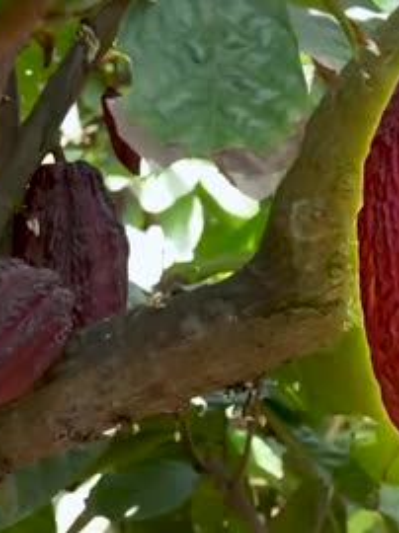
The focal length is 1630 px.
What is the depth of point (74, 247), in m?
0.946
